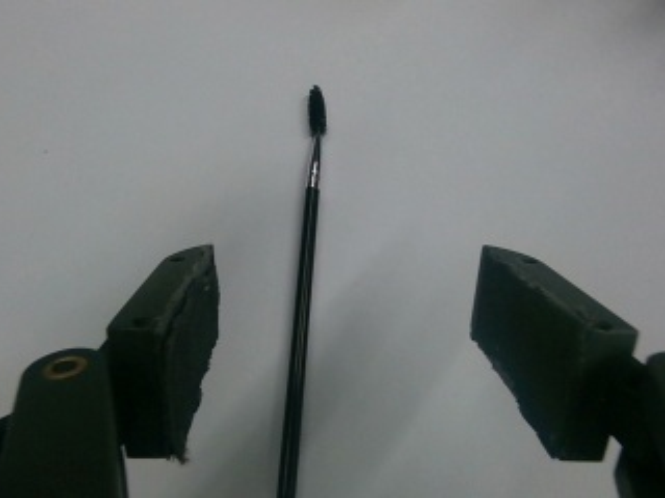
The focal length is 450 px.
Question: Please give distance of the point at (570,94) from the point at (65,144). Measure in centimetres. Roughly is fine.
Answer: 24 centimetres

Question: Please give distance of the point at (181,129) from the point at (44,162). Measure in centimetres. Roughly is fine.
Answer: 6 centimetres

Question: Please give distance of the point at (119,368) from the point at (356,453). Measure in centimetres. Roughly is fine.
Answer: 10 centimetres

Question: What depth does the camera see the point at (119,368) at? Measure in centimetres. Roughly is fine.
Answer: 7 centimetres

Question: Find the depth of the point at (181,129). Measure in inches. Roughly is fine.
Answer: 8 inches

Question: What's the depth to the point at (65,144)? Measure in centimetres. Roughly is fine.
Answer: 19 centimetres

